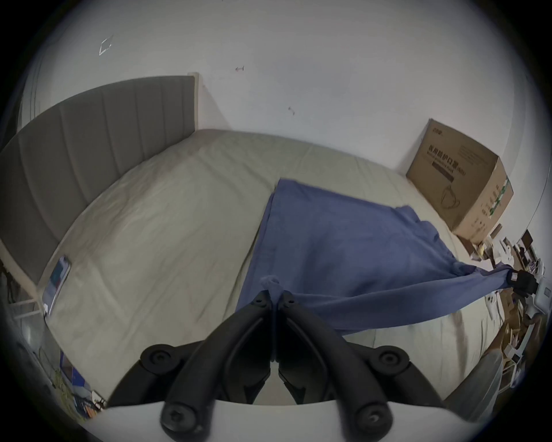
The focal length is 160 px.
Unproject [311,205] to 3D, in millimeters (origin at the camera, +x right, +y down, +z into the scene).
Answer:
(90, -42, 409)

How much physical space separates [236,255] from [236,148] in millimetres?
532

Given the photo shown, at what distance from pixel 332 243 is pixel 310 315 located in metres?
0.263

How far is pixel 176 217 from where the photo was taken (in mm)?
314

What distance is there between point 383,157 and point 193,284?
1.230 meters

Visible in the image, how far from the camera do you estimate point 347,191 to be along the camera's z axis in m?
0.514

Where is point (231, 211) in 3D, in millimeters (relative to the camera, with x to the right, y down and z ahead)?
(-98, -22, 351)

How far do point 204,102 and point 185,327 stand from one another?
1.120 metres

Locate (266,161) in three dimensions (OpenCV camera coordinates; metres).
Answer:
(-0.036, -0.220, 0.575)

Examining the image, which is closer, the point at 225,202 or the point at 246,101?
the point at 225,202

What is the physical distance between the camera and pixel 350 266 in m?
0.277

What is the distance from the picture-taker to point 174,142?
2.184 feet

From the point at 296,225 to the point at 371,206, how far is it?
260 mm

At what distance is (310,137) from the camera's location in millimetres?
903

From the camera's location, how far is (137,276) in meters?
0.202

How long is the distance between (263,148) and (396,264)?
665 mm

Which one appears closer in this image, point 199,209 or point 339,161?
point 199,209

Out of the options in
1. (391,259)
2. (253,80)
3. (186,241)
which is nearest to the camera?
(186,241)

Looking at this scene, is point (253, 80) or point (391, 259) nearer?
point (391, 259)

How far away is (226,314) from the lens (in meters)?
0.198

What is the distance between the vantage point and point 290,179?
48.7 cm

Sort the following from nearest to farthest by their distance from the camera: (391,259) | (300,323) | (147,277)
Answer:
(300,323), (147,277), (391,259)

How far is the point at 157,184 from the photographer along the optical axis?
389mm
